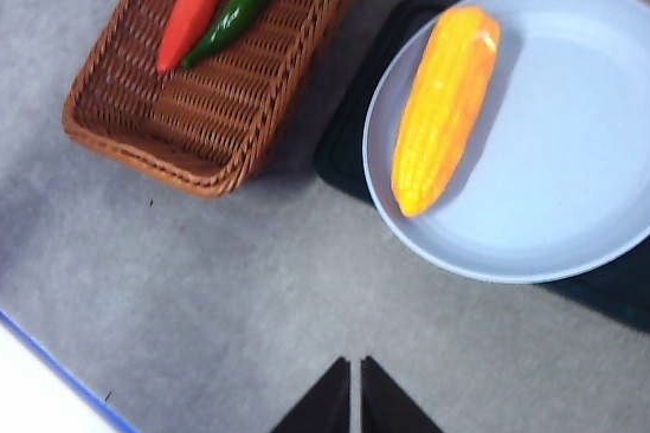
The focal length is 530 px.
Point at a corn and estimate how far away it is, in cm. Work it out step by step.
Position in the image: (444, 103)
Opposite edges: (406, 215), (476, 7)
Size in the image = sqrt((476 - 406)^2 + (215 - 7)^2) = 219 px
Real size: about 13.8 cm
Depth = focal length * real size / size in the image = 530 * 13.8 / 219 = 33.4 cm
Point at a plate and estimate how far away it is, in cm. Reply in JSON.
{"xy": [584, 152], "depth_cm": 33.0}
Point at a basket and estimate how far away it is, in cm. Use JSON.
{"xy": [197, 128], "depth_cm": 44.7}
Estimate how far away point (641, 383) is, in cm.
29.5
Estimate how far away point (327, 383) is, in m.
0.104
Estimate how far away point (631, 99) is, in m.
0.328
